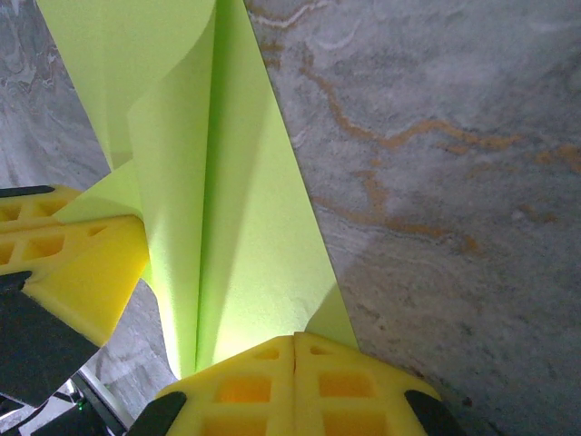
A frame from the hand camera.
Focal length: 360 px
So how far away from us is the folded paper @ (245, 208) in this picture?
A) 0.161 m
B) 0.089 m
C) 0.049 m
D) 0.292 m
B)
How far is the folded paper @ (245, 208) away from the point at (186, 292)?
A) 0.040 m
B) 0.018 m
A)
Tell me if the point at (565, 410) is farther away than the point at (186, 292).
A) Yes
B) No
B)
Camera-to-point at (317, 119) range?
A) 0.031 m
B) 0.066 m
B)
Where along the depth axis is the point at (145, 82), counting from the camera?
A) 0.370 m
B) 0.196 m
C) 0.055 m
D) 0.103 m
D)
